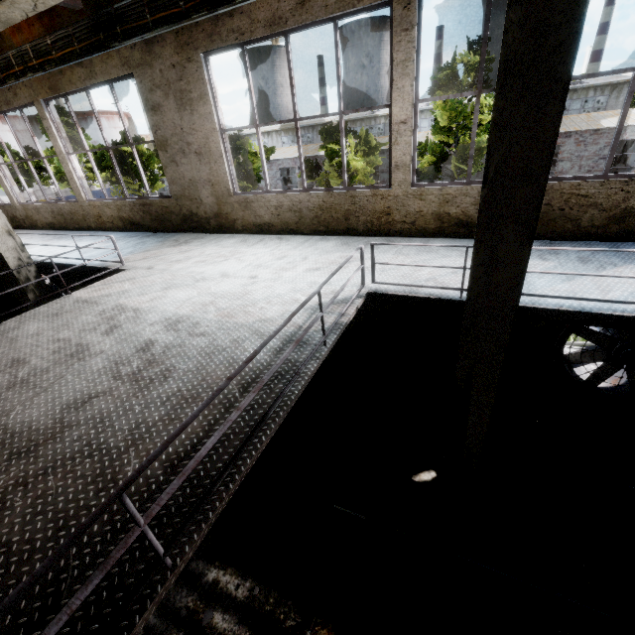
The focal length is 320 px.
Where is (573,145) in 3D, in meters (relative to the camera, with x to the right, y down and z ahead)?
(16.43, -11.03, 20.34)

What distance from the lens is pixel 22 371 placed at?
3527mm

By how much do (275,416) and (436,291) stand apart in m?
2.73

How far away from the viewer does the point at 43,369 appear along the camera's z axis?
11.5ft

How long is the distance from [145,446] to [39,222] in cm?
1332

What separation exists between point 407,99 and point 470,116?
15.8m

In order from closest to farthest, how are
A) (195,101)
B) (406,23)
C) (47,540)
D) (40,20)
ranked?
1. (47,540)
2. (406,23)
3. (195,101)
4. (40,20)

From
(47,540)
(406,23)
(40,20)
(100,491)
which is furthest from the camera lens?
(40,20)

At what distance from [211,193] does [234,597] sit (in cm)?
793

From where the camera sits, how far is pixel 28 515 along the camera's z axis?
204 cm

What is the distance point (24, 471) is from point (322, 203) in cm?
601

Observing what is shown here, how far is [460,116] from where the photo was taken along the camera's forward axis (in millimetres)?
16969

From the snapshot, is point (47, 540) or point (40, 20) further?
point (40, 20)

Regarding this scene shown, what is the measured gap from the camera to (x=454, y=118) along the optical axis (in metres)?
18.1

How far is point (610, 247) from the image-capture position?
15.7ft

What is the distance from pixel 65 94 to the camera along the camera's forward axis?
816 cm

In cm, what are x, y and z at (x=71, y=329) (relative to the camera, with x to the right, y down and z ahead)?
(-332, 17, 430)

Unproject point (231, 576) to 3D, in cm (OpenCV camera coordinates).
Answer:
(-138, 417, 510)

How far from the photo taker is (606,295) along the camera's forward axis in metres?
3.62

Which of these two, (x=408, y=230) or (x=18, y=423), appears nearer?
(x=18, y=423)

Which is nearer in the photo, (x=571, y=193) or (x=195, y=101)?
(x=571, y=193)

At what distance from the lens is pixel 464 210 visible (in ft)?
18.4

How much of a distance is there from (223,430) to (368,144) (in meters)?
22.7
